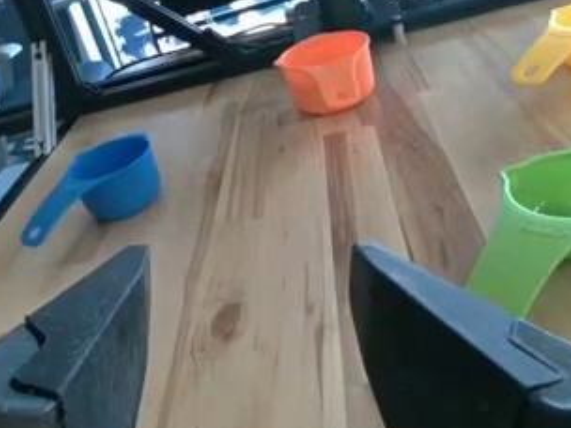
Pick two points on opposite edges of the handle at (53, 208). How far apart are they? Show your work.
Physical size ≈ 6.4 cm
Opposite edges: (23, 243), (78, 181)
Apparent size = √((78 − 23)² + (243 − 181)²) = 83 px
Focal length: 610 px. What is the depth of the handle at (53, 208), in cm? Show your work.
Depth = focal length × physical size / apparent size = 610 × 6.4 / 83 = 47.0 cm
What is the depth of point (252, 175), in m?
0.512
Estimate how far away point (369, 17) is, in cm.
70.0
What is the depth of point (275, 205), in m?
0.458
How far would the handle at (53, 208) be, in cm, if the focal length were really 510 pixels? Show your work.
Depth = focal length × physical size / apparent size = 510 × 6.4 / 83 = 39.3 cm
